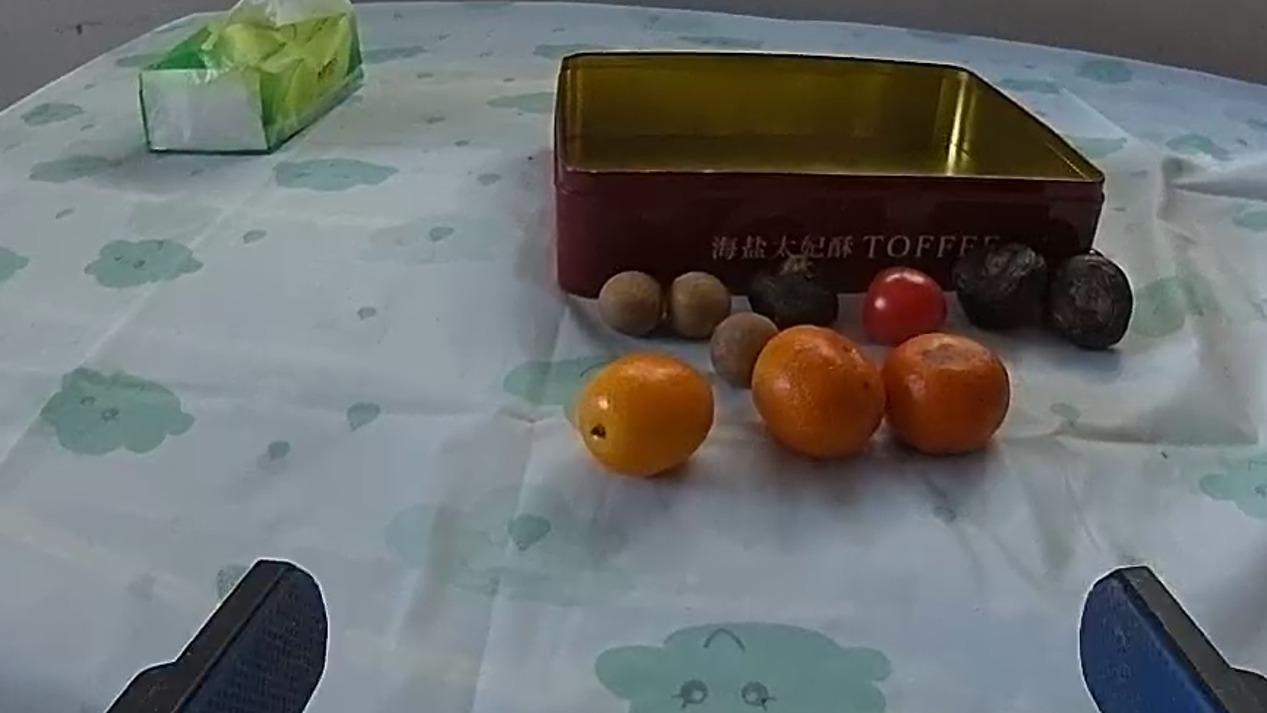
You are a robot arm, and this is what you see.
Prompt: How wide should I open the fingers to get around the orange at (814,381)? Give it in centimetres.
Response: roughly 4.2 centimetres

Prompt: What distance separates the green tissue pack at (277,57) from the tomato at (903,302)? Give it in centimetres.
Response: roughly 38.3 centimetres

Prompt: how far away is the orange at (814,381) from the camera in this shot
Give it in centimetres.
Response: roughly 26.4 centimetres

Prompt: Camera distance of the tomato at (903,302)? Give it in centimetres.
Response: roughly 32.2 centimetres

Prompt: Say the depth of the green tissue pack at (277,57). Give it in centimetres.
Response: roughly 47.2 centimetres

